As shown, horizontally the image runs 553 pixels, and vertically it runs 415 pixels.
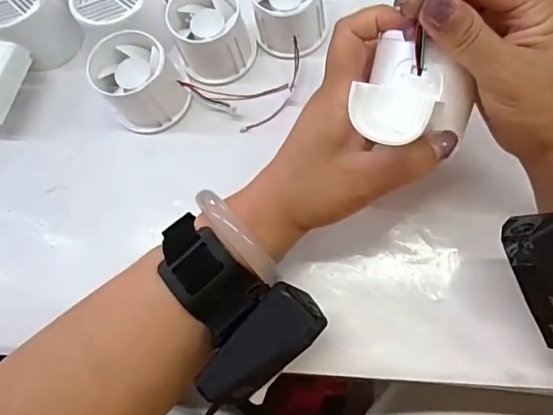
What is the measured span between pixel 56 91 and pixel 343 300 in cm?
27.1

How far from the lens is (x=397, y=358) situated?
11.87 inches

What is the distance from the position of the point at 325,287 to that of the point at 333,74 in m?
0.137

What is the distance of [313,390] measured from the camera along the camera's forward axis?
0.911 metres

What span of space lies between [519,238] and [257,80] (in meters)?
0.220

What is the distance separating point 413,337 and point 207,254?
138 mm

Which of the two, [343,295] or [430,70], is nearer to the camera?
[430,70]

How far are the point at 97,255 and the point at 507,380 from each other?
0.972 feet

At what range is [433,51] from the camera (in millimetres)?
226

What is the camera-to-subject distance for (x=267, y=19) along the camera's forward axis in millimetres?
335

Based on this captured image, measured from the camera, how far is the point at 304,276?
1.045 feet

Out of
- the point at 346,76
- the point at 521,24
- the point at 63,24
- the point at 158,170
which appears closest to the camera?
the point at 521,24

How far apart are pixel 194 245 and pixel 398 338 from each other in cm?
13.8

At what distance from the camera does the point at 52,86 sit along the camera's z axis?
0.388 metres

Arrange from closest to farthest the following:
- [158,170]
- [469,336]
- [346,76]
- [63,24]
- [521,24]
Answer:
[521,24], [346,76], [469,336], [63,24], [158,170]

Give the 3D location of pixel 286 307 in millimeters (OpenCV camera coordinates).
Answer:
(6, 51, 260)

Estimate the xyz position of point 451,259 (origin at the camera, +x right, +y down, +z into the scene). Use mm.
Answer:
(114, 33, 310)

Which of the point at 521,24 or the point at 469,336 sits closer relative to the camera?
the point at 521,24

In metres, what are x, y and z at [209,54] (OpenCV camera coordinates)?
(-0.047, -0.109, 0.342)

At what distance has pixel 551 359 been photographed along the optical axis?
0.277m

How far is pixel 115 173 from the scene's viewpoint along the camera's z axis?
39.7 centimetres

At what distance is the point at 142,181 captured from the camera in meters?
0.413

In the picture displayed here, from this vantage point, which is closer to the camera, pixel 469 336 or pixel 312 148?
pixel 312 148
